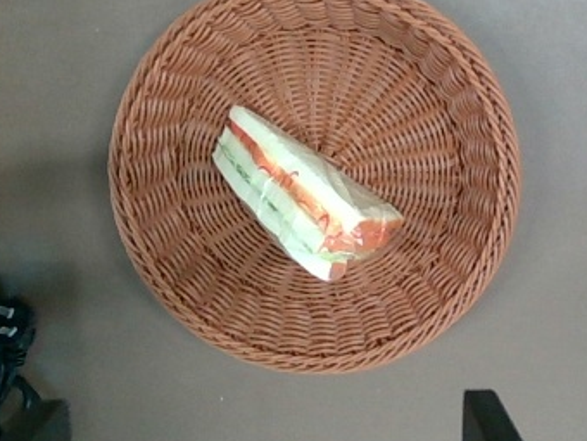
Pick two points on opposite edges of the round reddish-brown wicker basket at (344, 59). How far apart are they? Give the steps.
True span ≈ 29.4 cm
Opposite edges: (109, 172), (518, 172)
Span in the image = 518 - 109 = 409 px
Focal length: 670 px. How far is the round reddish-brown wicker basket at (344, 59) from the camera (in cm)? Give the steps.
Distance = focal length · true span / span in the image = 670 · 29.4 / 409 = 48.2 cm
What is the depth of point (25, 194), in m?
0.537
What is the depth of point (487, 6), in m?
0.510
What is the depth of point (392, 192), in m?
0.523
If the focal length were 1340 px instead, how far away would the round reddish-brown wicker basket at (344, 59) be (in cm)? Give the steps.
Distance = focal length · true span / span in the image = 1340 · 29.4 / 409 = 96.3 cm
